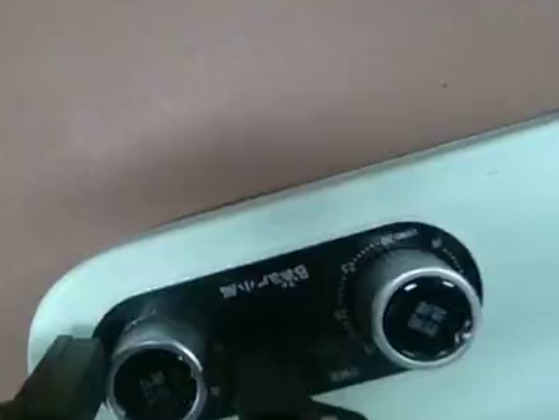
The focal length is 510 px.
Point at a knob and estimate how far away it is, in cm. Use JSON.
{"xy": [417, 308], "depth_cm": 15.0}
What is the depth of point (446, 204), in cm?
16.6
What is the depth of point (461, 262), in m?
0.17
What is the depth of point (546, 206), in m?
0.17
